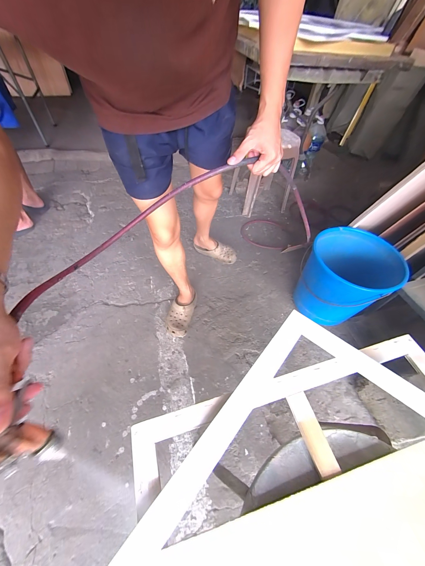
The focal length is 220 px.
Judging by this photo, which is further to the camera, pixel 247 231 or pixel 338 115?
pixel 338 115

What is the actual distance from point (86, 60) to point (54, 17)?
46 millimetres

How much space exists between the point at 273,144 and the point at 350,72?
1.27 meters

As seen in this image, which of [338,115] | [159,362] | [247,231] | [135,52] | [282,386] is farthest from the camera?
[338,115]

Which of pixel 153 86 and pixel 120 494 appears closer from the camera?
pixel 153 86

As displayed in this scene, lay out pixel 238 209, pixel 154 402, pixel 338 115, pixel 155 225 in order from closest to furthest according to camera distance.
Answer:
pixel 155 225, pixel 154 402, pixel 238 209, pixel 338 115

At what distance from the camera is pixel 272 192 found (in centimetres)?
166.4

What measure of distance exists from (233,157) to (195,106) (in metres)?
0.15

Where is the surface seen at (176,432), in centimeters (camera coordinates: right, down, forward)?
(-6.3, 25.9, 37.2)

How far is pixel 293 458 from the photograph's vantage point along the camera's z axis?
1.204ft

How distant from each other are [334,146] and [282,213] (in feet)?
4.35

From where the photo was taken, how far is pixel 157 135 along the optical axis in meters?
0.47

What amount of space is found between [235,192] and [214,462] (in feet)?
5.18

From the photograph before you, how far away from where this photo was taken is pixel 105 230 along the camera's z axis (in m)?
1.30

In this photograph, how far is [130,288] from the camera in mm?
1064

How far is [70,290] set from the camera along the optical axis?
40.82 inches

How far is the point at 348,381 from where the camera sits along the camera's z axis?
870 millimetres

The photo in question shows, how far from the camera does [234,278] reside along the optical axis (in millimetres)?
1142

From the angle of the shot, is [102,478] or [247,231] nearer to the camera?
[102,478]

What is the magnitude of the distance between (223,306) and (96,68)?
34.85 inches

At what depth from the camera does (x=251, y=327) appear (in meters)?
0.97

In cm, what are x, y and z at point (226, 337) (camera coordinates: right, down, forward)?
(6.4, 24.4, 95.3)

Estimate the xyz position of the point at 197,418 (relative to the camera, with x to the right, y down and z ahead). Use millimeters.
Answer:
(-26, 242, 382)
